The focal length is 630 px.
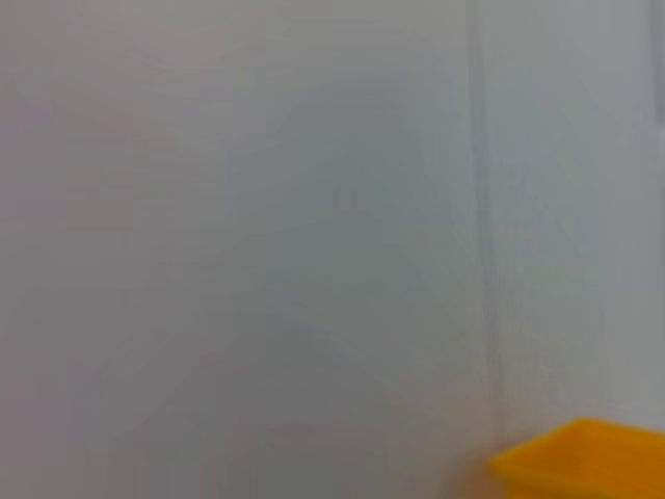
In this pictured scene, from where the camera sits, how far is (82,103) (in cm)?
31.0

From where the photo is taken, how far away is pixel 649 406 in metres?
0.734

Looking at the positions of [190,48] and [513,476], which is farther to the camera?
[513,476]

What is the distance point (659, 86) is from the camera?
80.4 centimetres

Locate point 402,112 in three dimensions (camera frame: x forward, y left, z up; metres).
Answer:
(0.470, -0.057, 0.104)

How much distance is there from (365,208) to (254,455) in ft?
0.584

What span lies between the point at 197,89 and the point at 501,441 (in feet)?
1.229

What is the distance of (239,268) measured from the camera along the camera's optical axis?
1.195 ft

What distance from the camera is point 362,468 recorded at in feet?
1.384

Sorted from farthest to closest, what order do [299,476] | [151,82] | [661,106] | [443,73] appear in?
[661,106] > [443,73] > [299,476] > [151,82]

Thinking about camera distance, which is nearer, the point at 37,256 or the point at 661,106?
the point at 37,256

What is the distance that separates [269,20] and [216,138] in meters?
0.088

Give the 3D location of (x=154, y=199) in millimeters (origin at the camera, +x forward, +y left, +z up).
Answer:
(332, 90, 28)

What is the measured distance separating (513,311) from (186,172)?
0.333 metres

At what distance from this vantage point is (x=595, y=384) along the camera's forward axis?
0.649 meters

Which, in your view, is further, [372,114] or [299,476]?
[372,114]

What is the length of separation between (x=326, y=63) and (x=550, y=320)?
13.07 inches

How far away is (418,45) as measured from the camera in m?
0.487

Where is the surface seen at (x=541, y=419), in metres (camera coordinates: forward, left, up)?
(0.575, -0.195, -0.151)

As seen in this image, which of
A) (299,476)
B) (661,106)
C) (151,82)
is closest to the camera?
(151,82)

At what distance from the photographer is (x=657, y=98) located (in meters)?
0.800

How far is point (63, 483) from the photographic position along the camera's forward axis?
0.966 feet

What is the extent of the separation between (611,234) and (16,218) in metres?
0.604
